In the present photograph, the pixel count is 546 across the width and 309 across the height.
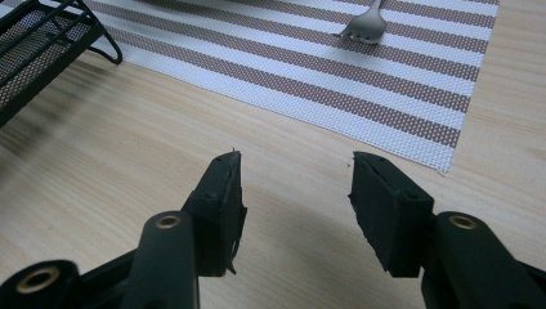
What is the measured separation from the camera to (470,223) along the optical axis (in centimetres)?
6.5

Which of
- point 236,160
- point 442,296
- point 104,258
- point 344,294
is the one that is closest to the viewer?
point 442,296

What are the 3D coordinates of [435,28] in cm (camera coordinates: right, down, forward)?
(10.2, -7.8, 17.4)

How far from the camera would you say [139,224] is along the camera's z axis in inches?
5.48

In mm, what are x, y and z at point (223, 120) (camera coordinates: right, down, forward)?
(-29, -20, 163)

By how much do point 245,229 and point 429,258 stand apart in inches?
3.19

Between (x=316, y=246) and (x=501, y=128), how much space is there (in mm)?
108

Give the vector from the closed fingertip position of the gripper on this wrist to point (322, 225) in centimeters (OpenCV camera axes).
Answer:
(1.4, 2.6, 1.4)

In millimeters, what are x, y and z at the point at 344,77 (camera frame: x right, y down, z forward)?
(42, -45, 165)

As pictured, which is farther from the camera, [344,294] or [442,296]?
[344,294]

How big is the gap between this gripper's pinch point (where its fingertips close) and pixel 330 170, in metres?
0.03

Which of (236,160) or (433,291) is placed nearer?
(433,291)

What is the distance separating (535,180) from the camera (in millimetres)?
122

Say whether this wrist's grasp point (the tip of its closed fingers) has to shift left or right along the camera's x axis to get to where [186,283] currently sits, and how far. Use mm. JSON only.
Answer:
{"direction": "left", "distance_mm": 24}

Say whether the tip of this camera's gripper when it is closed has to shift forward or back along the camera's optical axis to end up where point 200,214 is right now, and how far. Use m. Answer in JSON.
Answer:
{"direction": "back", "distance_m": 0.045}

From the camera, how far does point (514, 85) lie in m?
0.15

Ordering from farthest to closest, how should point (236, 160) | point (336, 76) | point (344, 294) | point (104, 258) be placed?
point (336, 76) → point (104, 258) → point (344, 294) → point (236, 160)

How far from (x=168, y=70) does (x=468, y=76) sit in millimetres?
184

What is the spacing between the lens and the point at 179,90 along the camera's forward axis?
18.0cm

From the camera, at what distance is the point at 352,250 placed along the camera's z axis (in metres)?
0.12

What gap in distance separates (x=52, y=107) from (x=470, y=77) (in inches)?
10.34

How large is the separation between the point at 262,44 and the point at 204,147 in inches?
3.31

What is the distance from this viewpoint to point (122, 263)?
0.06 metres

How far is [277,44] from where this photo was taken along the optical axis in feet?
0.61

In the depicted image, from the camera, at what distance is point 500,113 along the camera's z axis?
0.14 metres

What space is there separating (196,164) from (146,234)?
3.62 inches
